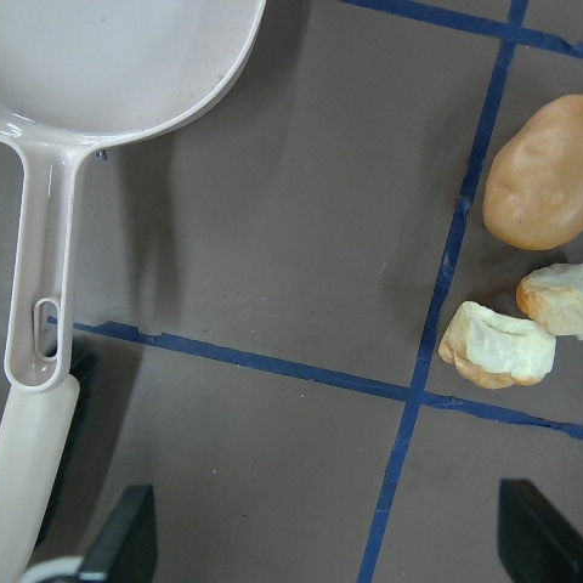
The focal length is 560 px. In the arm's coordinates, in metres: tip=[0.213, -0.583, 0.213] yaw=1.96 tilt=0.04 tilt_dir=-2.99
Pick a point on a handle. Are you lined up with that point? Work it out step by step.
Handle: pixel (37, 418)
Where the gripper would land: (298, 358)
Offset right in the picture ≈ -0.158 m
Offset up in the picture ≈ -0.025 m
Picture right, in the arm's axes = (cos(yaw), sin(yaw)) = (cos(1.96), sin(1.96)) = (-0.379, 0.925)
Picture up, in the arm's axes = (-sin(yaw), cos(yaw)) = (-0.925, -0.379)
Move = offset right * picture right + offset up * picture up = -0.158 * (-0.379, 0.925) + (-0.025) * (-0.925, -0.379) = (0.083, -0.137) m
Goal = tip + move = (0.213, -0.583) + (0.083, -0.137) = (0.296, -0.720) m
Distance to move = sqrt(0.083^2 + (-0.137)^2) = 0.160 m
Lined up (within 0.02 m)? 0.160 >= 0.02, so no
